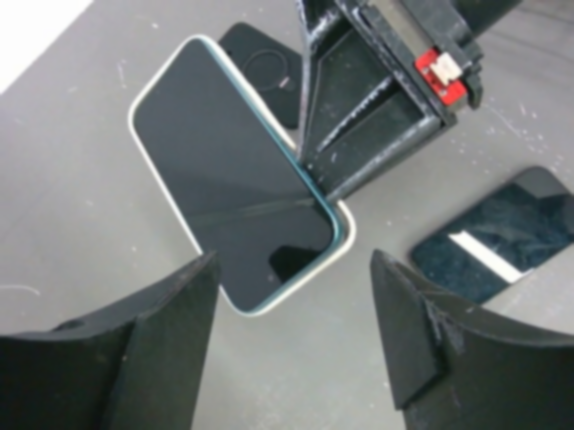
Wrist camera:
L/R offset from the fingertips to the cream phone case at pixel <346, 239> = right: 2 centimeters
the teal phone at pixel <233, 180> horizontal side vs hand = left
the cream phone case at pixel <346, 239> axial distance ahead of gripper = 1 centimeter
